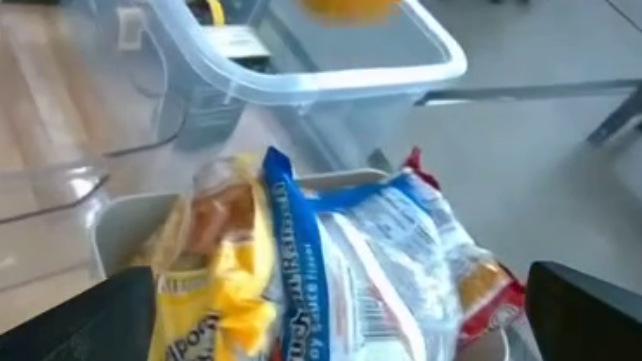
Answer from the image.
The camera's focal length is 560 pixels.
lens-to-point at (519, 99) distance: 2790 mm.
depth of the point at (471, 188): 2094 mm.
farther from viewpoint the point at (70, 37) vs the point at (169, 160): The point at (70, 37).
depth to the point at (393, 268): 259 mm.
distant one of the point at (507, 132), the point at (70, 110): The point at (507, 132).
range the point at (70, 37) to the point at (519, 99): 2642 mm.
